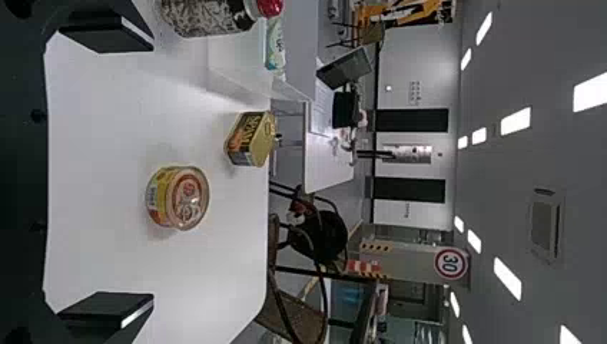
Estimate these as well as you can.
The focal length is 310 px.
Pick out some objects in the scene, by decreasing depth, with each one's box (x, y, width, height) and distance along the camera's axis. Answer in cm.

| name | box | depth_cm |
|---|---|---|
| round speed limit sign | [434, 248, 34, 33] | 453.3 |
| black chair | [326, 22, 61, 27] | 441.8 |
| black backpack | [288, 211, 60, 54] | 181.7 |
| white desk | [304, 106, 50, 88] | 157.6 |
| black computer monitor | [316, 47, 56, 43] | 136.0 |
| black chair | [255, 214, 123, 130] | 122.4 |
| yellow spam can | [226, 112, 50, 56] | 49.2 |
| yellow spam can | [146, 166, 63, 65] | 35.2 |
| white desk | [44, 0, 225, 344] | 30.1 |

